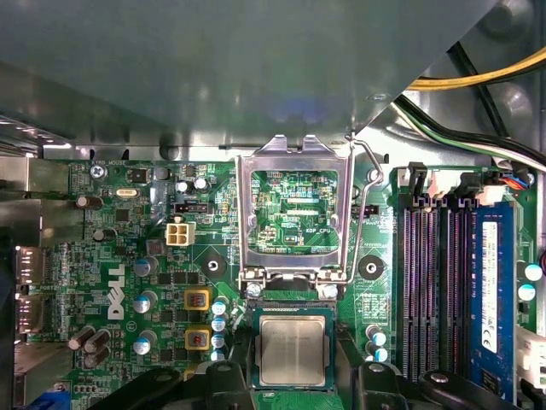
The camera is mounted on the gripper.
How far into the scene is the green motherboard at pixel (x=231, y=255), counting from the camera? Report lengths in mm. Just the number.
161
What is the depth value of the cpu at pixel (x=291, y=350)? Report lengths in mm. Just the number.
152
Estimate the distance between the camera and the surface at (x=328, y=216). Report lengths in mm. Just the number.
161
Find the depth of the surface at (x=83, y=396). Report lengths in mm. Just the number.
159
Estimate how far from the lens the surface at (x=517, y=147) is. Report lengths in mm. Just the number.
155
